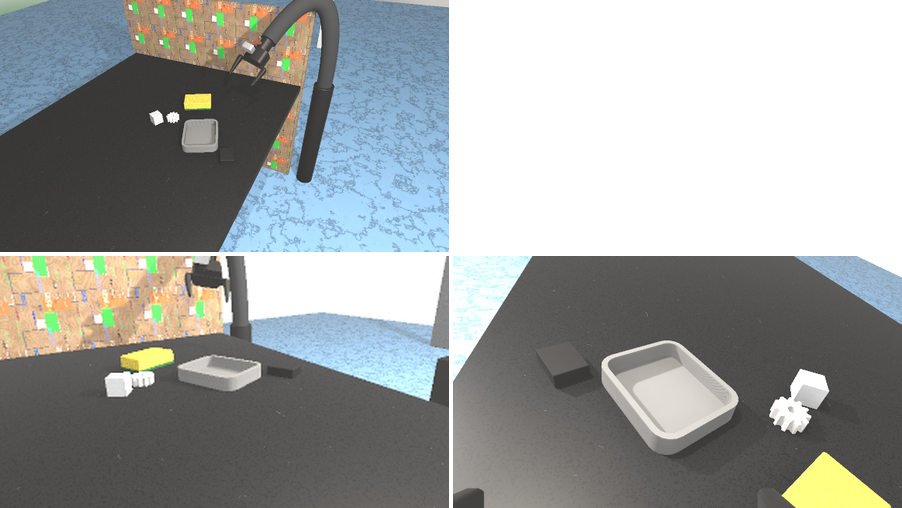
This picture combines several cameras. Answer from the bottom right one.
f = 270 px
the block at [809, 388] in-plane TCP correction: 7.6 inches to the right, then 0.3 inches up.
the sponge at [836, 503] in-plane TCP correction: 6.2 inches to the right, then 3.2 inches down.
side offset from the fingertips to the gear at [788, 418]: 5.9 inches to the right.
gripper tip distance to the tray at [668, 394]: 10.3 inches.
forward end effector travel left to the block at [809, 388]: 11.2 inches.
